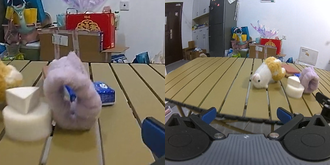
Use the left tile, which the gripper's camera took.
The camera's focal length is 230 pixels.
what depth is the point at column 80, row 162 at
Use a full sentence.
Relative to the camera, the point at column 80, row 162 sits at a depth of 0.22m.
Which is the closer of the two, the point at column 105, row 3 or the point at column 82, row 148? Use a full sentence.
For the point at column 105, row 3 versus the point at column 82, row 148, closer to the camera is the point at column 82, row 148.
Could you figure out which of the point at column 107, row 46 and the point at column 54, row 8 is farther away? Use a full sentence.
Between the point at column 107, row 46 and the point at column 54, row 8, the object deeper in the scene is the point at column 54, row 8.
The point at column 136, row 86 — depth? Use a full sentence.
The distance between the camera and the point at column 136, row 86 comes out to 0.47m.
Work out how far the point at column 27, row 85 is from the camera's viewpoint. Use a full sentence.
In camera coordinates, the point at column 27, row 85 has a depth of 0.46m.
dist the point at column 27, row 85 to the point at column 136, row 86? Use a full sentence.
The Euclidean distance from the point at column 27, row 85 to the point at column 136, row 86 measures 0.23m.
